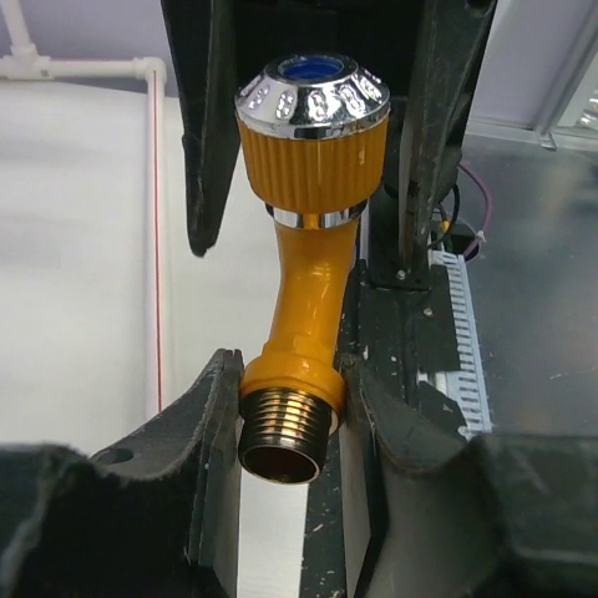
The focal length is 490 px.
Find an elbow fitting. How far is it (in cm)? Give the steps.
Position in the image: (314, 112)
Edges: (312, 55), (312, 480)
Size in the image = 480 - 55 = 425 px
True size ~ 10.3 cm
Depth = focal length * true size / size in the image = 490 * 10.3 / 425 = 11.9 cm
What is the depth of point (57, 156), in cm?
64.2
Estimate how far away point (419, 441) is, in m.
0.078
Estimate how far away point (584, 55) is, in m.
0.720
